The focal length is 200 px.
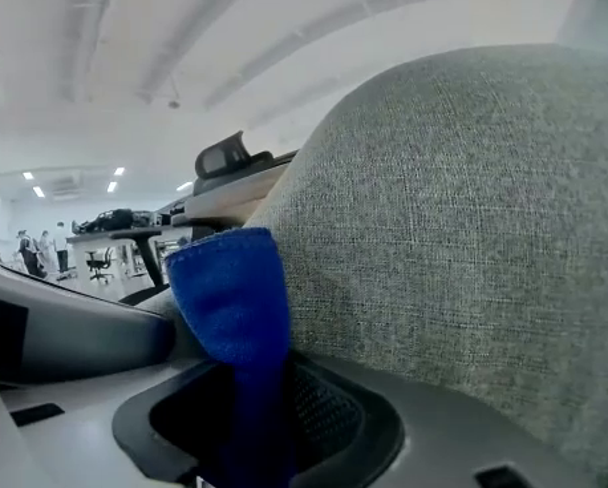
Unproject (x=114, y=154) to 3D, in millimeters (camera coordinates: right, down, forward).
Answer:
(-3562, -1835, 2651)

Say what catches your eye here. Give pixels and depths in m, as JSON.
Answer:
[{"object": "blue cloth", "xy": [238, 326], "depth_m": 0.086}]

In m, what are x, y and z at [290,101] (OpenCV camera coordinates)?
(-0.190, -3.272, 4.139)

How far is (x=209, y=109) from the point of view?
3719mm

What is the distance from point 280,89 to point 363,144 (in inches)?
191.08

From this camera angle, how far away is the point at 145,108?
8.790ft

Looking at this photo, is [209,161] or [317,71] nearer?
[209,161]

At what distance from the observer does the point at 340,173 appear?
10.5 centimetres

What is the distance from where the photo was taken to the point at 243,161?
817 mm

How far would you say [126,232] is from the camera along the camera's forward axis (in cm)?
63.6

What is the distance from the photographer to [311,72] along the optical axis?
10.888 ft

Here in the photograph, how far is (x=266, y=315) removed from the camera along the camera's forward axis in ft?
0.29

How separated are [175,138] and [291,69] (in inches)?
109.09

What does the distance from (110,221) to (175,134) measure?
3904mm

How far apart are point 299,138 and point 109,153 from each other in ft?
15.59

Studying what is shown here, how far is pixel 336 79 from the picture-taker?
3599 millimetres

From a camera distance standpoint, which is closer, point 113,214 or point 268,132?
point 113,214

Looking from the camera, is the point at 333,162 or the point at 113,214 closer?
the point at 333,162
